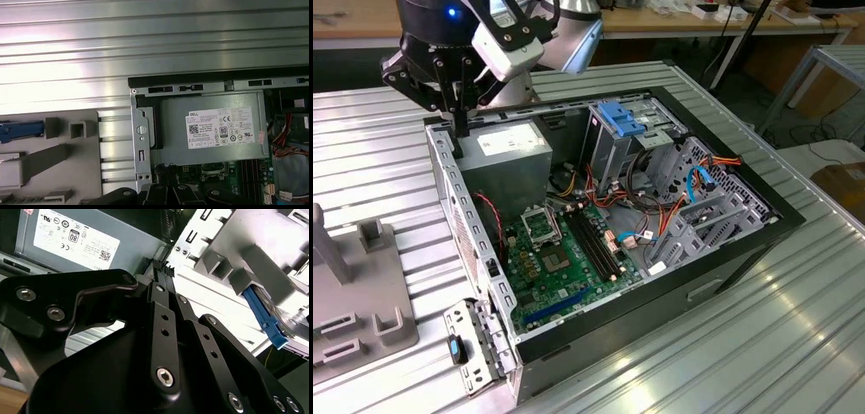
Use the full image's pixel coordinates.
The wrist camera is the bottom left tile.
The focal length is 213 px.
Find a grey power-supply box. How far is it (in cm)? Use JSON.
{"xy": [80, 229], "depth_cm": 19.7}
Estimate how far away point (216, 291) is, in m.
0.417
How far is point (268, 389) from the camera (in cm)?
8.1
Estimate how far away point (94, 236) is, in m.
0.200
